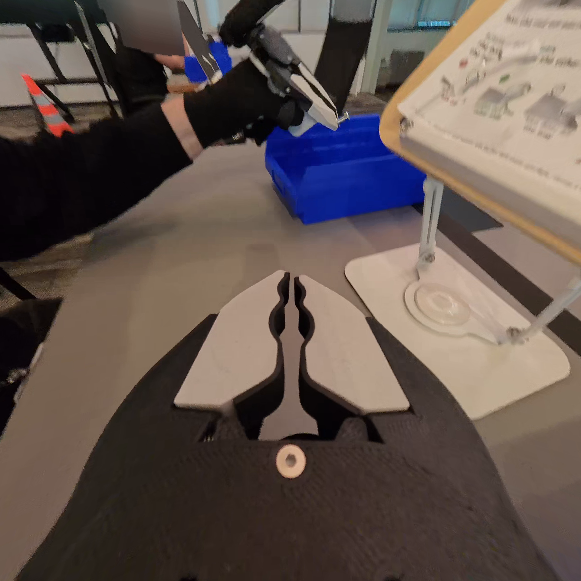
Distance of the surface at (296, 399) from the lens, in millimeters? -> 237 mm.
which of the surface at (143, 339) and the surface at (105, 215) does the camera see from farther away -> The surface at (105, 215).
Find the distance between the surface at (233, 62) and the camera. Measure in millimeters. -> 2021 mm.
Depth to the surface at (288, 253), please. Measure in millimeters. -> 382 mm.
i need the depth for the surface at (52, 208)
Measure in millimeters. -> 323 mm.
